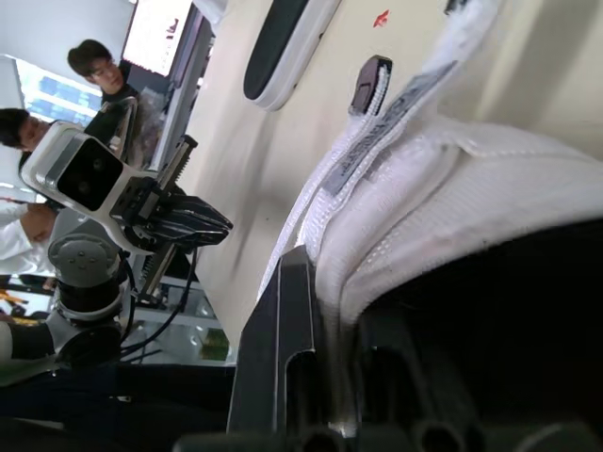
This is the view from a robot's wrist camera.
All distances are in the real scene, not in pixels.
Operator: What is the distance between the spot at (229, 194) and the spot at (71, 313), measured point to point? Reply in plain English.
Robot: approx 19.8 centimetres
Operator: what depth is the spot at (564, 415) at
Reply in plain English.
Robot: 7.5 centimetres from the camera.
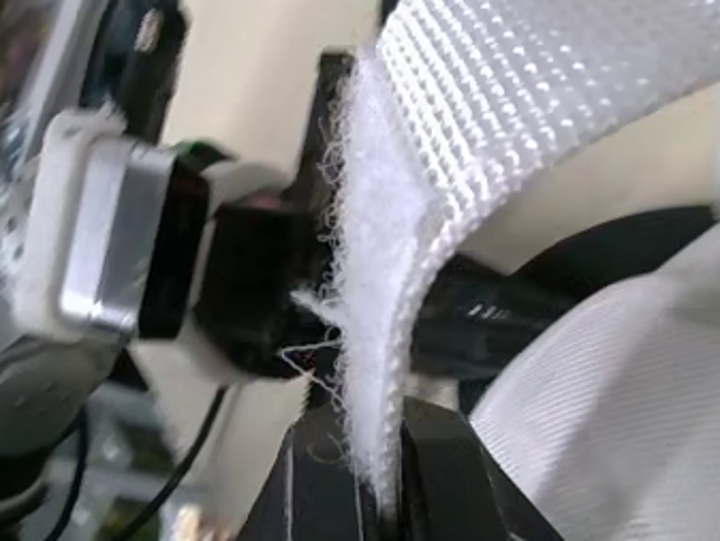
Operator: What is the distance between the spot at (629, 50) and the spot at (415, 174), measured point to point? Reply in plain English.
Robot: approx 2.2 centimetres
Operator: what depth is the spot at (518, 22) at
Reply in plain English.
Robot: 8.5 centimetres from the camera.
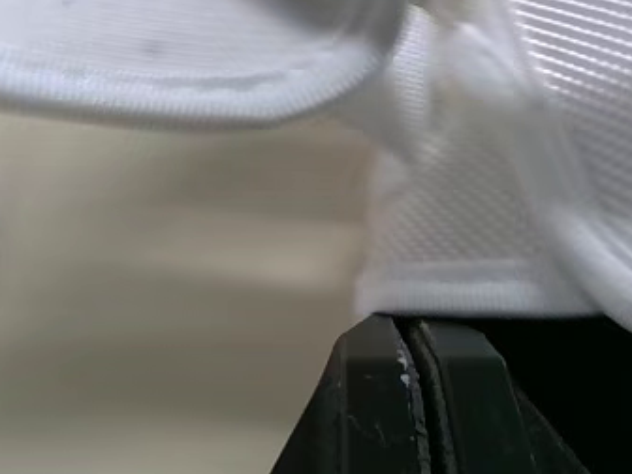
Operator: What is the distance between the spot at (140, 108) and the spot at (34, 44), measured point to point? Reply in plain English.
Robot: approx 1.3 centimetres
Operator: what depth is the spot at (34, 44) at
Reply in plain English.
Robot: 7.8 centimetres from the camera.
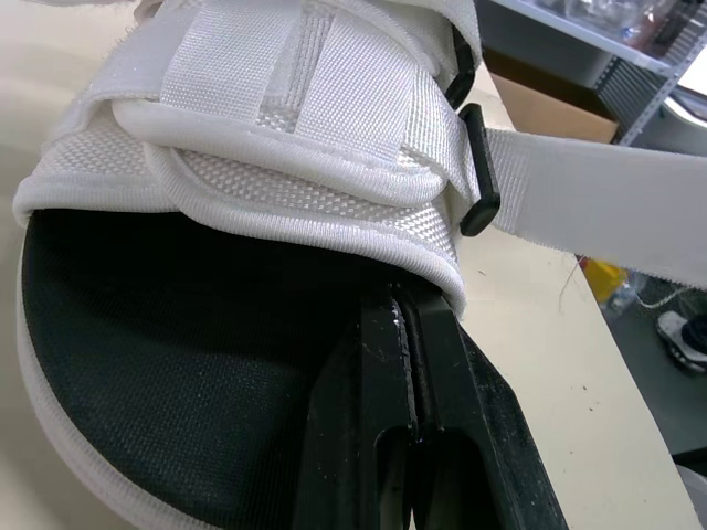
Operator: What is the distance between the spot at (644, 260) and the spot at (433, 102), measured point to point? Reply in plain English.
Robot: approx 5.6 centimetres
Operator: what depth is the spot at (151, 74) at
Reply in plain English.
Robot: 7.8 centimetres from the camera.
